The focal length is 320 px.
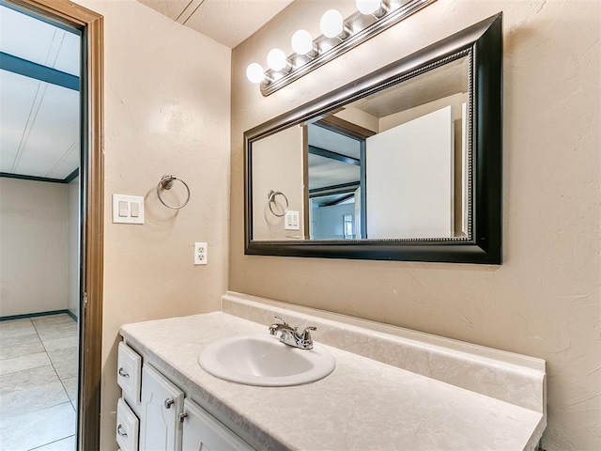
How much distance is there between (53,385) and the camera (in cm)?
248

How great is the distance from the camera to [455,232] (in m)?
0.89

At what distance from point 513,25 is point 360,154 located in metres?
0.53

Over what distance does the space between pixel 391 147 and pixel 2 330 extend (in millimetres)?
5262

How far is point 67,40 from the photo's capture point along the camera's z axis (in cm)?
164

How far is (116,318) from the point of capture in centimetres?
134

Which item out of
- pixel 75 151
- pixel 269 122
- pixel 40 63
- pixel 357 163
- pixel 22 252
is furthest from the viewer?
pixel 22 252

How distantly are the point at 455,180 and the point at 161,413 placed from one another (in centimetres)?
111

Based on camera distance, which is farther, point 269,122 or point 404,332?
point 269,122

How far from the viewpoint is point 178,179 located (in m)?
1.53

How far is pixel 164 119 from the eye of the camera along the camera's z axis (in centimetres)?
151

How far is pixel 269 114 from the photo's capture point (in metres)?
1.52

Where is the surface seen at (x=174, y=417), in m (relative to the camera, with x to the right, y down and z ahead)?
(-0.36, 0.55, 0.92)

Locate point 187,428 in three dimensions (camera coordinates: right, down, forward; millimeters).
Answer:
(-304, 547, 865)

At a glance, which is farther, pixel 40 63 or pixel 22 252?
pixel 22 252

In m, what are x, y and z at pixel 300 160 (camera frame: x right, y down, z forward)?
(0.00, -0.28, 1.37)

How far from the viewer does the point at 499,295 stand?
0.81m

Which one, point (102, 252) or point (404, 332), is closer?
point (404, 332)

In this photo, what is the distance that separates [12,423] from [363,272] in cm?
238

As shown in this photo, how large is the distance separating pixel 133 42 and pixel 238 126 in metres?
0.57

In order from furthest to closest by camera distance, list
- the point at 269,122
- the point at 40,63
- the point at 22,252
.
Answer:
the point at 22,252 > the point at 40,63 > the point at 269,122

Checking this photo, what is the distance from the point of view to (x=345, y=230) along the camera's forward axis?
3.87 ft

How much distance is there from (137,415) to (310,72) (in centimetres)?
147
